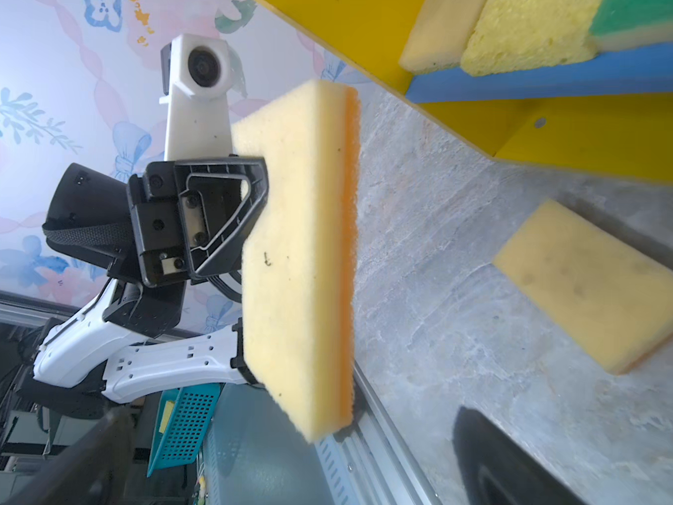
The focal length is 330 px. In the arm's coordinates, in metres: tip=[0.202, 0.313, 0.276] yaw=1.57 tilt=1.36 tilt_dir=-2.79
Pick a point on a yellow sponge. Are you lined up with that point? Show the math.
Yellow sponge: pixel (617, 301)
Where the gripper would land if lowered straight down: (658, 484)
Offset right in the image: about 0.038 m, after correcting for the viewing angle (in raw pixels, the point is left of the landing spot)
Offset up in the image: about 0.092 m
Image right, in the arm's axes = (cos(yaw), sin(yaw)) = (cos(1.57), sin(1.57)) = (0.001, 1.000)
Image up, in the arm's axes = (-sin(yaw), cos(yaw)) = (-1.000, 0.001)
Move = offset right * image right + offset up * image up = 0.038 * (0.001, 1.000) + 0.092 * (-1.000, 0.001) = (-0.092, 0.038) m
Goal = tip + move = (0.202, 0.313) + (-0.092, 0.038) = (0.110, 0.351) m
Length of the move = sqrt((-0.092)^2 + 0.038^2) = 0.100 m
Lined up (within 0.02 m)? 0.100 >= 0.02, so no
